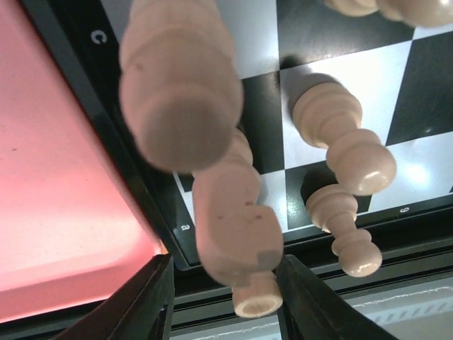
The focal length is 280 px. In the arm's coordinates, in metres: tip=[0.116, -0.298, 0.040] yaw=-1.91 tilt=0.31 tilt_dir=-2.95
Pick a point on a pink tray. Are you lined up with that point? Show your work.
Pink tray: pixel (74, 239)
Where the gripper would land: (220, 240)
Gap right in the picture ≈ -0.058 m
Gap up in the picture ≈ -0.006 m
Picture right, in the arm's axes = (cos(yaw), sin(yaw)) = (cos(-1.91), sin(-1.91)) = (-0.333, -0.943)
Picture up, in the arm's axes = (-sin(yaw), cos(yaw)) = (0.943, -0.333)
Move = gap right · picture right + gap up · picture up = -0.058 · (-0.333, -0.943) + (-0.006) · (0.943, -0.333) = (0.014, 0.057) m
Target = tip + move = (0.116, -0.298) + (0.014, 0.057) = (0.130, -0.241) m
Distance to move = √(0.014² + 0.057²) = 0.059 m
Lined up (within 0.02 m)? 0.059 ≥ 0.02, so no
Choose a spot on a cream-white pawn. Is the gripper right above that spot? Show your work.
Cream-white pawn: pixel (326, 112)
Where the gripper would land: (220, 240)
Gap right in the picture ≈ 0.025 m
Gap up in the picture ≈ 0.056 m
Picture right, in the arm's axes = (cos(yaw), sin(yaw)) = (cos(-1.91), sin(-1.91)) = (-0.333, -0.943)
Picture up, in the arm's axes = (-sin(yaw), cos(yaw)) = (0.943, -0.333)
Move = gap right · picture right + gap up · picture up = 0.025 · (-0.333, -0.943) + 0.056 · (0.943, -0.333) = (0.044, -0.042) m
Target = tip + move = (0.116, -0.298) + (0.044, -0.042) = (0.160, -0.340) m
Distance to move = √(0.044² + (-0.042)²) = 0.061 m
Lined up (within 0.02 m)? 0.061 ≥ 0.02, so no
